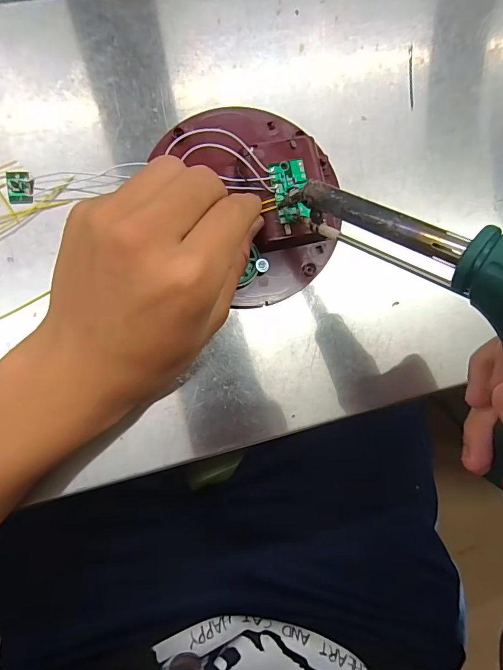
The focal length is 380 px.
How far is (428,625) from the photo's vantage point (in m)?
0.346

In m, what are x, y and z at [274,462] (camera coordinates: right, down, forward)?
(0.022, 0.118, 0.354)

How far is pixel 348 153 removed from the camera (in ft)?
0.826

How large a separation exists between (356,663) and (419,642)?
0.076m

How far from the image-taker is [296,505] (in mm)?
340

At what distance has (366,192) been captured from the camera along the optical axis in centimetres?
24.9

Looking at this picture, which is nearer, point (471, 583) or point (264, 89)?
point (264, 89)

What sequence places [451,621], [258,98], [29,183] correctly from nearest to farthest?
[29,183] → [258,98] → [451,621]

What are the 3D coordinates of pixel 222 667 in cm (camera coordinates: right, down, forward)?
(-2.0, 22.8, 26.3)

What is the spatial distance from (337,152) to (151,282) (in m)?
0.172

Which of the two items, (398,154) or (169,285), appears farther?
(398,154)

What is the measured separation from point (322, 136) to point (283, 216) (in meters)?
0.074

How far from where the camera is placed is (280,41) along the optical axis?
25.1 cm

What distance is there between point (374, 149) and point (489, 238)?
0.476 feet

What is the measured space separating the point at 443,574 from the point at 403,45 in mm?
466

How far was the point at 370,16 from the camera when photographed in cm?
26.5

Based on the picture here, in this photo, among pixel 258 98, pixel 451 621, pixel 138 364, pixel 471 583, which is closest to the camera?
pixel 138 364

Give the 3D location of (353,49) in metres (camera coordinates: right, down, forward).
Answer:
(0.069, -0.193, 0.259)

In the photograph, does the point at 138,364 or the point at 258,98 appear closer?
the point at 138,364

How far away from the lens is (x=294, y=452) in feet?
1.155

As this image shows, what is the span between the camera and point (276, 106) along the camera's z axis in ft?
0.805

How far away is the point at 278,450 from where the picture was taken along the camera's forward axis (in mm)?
356

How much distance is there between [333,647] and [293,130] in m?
0.372
